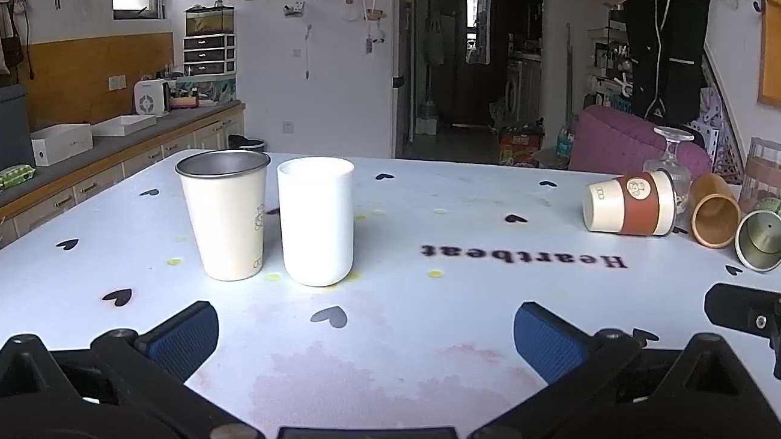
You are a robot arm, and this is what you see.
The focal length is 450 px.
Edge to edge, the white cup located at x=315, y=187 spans 6 centimeters.
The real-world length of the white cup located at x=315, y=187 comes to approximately 11 centimeters.
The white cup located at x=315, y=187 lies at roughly 33 centimeters from the camera.
